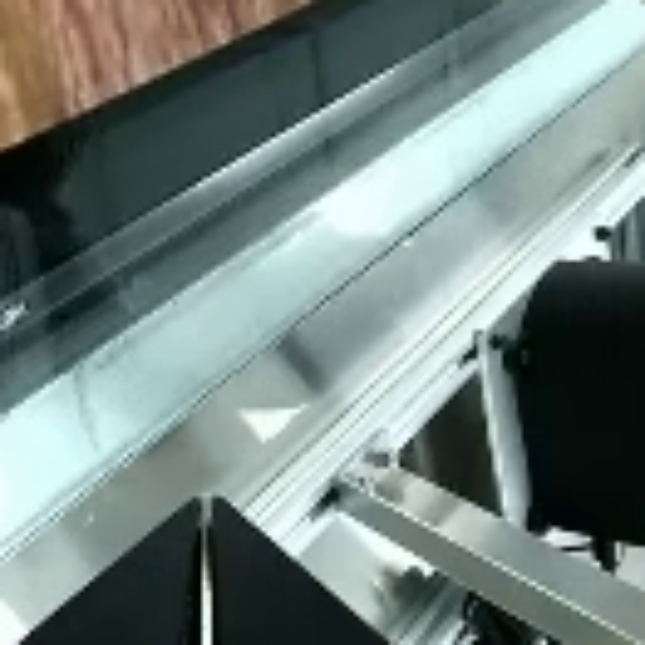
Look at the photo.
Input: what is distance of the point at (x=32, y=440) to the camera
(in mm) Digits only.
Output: 362
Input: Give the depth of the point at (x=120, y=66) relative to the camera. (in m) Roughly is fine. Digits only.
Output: 0.40
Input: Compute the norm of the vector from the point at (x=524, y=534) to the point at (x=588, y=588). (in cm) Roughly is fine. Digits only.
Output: 4
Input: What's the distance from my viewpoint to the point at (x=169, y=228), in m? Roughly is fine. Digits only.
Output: 0.43
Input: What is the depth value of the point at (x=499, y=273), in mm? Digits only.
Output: 598
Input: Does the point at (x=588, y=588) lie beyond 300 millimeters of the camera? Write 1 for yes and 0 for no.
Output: 1
